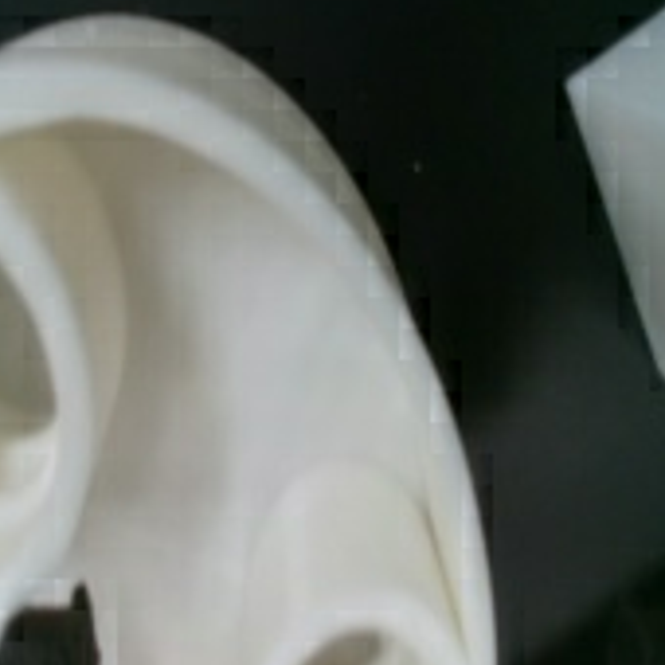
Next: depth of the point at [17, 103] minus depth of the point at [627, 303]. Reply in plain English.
Depth difference is -4.6 cm.
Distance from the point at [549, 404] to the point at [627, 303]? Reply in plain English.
1.6 cm or so.
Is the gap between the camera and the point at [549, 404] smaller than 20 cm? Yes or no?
Yes.
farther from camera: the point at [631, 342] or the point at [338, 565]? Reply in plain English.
The farther one is the point at [631, 342].
